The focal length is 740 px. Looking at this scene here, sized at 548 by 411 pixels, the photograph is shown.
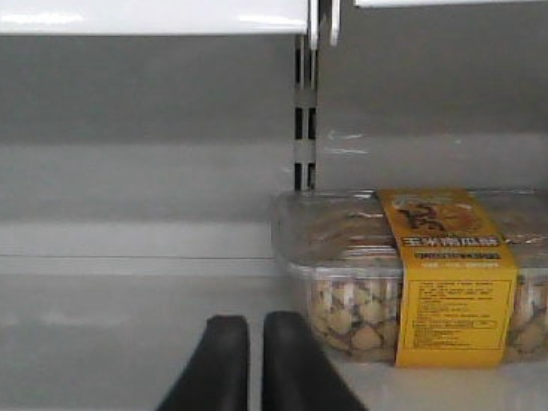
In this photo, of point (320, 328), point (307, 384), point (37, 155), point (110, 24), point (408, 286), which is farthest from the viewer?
point (37, 155)

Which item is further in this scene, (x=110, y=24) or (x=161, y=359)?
(x=161, y=359)

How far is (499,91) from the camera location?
1.979 feet

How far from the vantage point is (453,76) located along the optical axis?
60.0 cm

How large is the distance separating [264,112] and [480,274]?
0.23m

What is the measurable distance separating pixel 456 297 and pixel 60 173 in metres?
0.35

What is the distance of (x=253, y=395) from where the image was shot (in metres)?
0.50

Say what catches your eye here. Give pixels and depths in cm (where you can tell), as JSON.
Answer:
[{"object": "yellow label", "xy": [444, 276], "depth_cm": 48.7}, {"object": "shelf divider post", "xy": [304, 51]}]

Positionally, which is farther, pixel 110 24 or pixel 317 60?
pixel 317 60

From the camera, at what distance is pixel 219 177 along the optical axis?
0.64 m

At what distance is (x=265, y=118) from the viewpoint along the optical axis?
0.62m

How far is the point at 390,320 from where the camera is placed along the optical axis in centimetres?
51.6

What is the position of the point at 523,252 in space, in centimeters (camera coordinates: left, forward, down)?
(-16.8, 50.7, 3.2)

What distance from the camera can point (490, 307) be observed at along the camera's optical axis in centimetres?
49.7

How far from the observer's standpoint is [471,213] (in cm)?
55.8

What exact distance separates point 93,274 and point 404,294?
313 mm

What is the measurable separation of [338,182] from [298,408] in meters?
0.55

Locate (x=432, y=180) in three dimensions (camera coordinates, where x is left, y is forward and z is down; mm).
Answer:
(-135, 633, -21)
